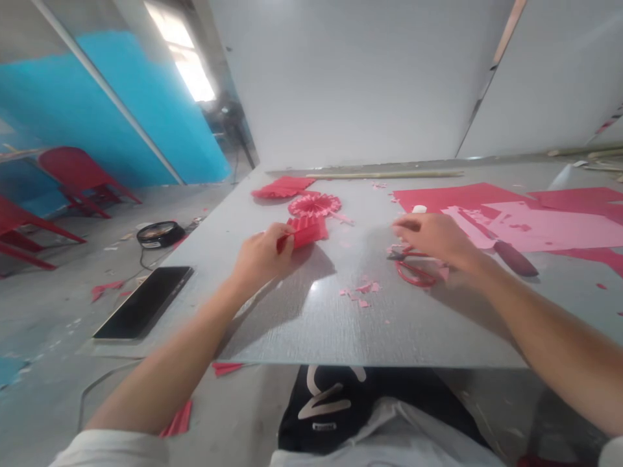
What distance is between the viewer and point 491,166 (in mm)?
722

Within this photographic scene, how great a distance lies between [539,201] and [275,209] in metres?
0.71

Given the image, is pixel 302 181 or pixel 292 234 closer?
pixel 292 234

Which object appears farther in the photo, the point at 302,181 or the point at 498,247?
the point at 302,181

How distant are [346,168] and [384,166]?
15.7cm

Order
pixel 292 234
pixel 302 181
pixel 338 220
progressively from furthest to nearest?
1. pixel 302 181
2. pixel 338 220
3. pixel 292 234

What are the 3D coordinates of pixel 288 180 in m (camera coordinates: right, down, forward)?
(-0.089, -0.273, 0.804)

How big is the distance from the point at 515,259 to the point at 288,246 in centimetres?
39.5

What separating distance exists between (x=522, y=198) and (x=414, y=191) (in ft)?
0.90

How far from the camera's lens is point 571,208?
18.80 inches

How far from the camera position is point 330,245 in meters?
0.45

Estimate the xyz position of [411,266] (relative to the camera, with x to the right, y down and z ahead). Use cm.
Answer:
(18.4, 8.0, 36.9)

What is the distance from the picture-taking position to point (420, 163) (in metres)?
0.82

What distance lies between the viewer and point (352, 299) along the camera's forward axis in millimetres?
329

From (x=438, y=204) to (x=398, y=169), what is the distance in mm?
326

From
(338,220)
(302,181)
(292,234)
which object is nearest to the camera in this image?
(292,234)

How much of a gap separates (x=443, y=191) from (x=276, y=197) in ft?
1.70

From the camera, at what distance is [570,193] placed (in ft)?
1.77

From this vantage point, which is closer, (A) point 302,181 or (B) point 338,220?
(B) point 338,220

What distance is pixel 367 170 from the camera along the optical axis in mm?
811

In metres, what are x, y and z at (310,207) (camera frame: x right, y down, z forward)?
(-0.002, -0.098, 0.587)

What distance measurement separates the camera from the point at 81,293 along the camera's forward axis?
5.273 feet

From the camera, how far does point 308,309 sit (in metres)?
0.33
